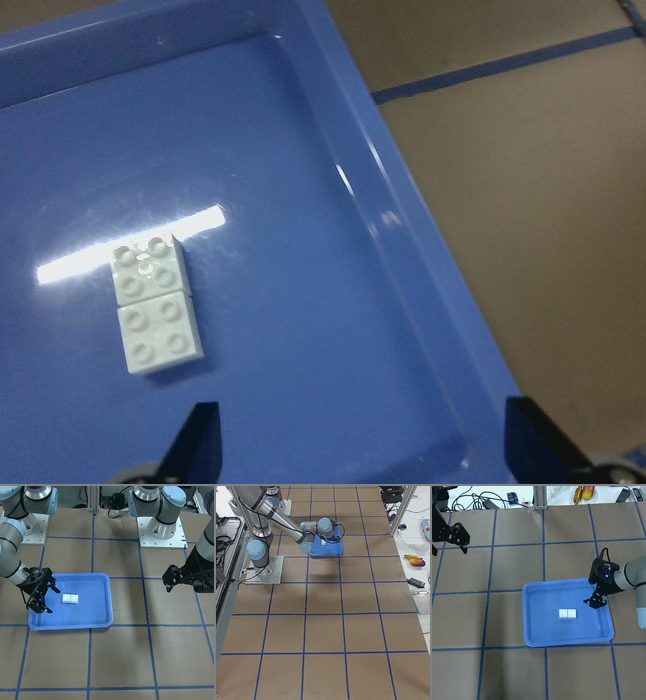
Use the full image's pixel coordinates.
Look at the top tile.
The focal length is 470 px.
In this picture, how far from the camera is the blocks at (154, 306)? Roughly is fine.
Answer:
approx. 0.23 metres
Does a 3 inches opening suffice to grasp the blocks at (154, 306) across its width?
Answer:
yes
